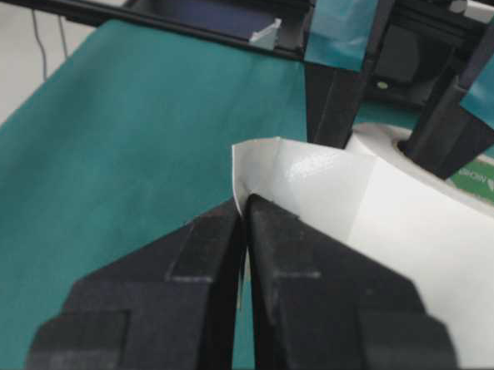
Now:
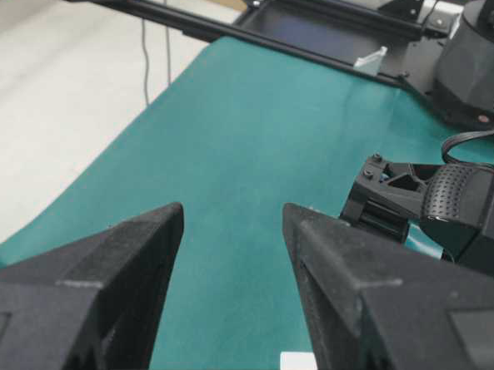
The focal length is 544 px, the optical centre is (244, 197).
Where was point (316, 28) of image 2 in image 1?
[211, 5]
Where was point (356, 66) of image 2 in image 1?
[252, 40]
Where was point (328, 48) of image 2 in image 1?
[224, 25]
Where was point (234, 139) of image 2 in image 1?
[122, 126]
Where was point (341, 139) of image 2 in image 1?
[238, 117]
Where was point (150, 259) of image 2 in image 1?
on the gripper
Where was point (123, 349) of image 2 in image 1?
on the gripper
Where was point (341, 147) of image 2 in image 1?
[239, 126]
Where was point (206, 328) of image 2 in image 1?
hidden
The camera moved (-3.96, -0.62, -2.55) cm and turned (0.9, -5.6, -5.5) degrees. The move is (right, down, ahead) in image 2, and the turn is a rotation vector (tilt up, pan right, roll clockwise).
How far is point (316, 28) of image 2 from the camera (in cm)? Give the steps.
In image 1: (211, 5)
Lens distortion: small
Corrected for the turn = (211, 5) rotated by (-0.9, 5.6, 5.5) degrees = (282, 15)
Shift in x = 282 − 316 = -34 px
Pixels from centre = 282 − 244 = 38 px
Depth = (focal length × move right − pixels from centre × move ahead) ÷ shift = (544 × (-3.96) − 38 × (-2.55)) ÷ (-34) = (-2154.24 − (-96.9)) ÷ (-34) = -2057.34 ÷ (-34) = 60.5 cm
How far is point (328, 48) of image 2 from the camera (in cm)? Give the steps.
In image 1: (224, 25)
Lens distortion: small
Corrected for the turn = (224, 25) rotated by (-0.9, 5.6, 5.5) degrees = (293, 35)
Shift in x = 293 − 328 = -35 px
Pixels from centre = 293 − 244 = 49 px
Depth = (focal length × move right − pixels from centre × move ahead) ÷ shift = (544 × (-3.96) − 49 × (-2.55)) ÷ (-35) = (-2154.24 − (-124.95)) ÷ (-35) = -2029.29 ÷ (-35) = 58.0 cm
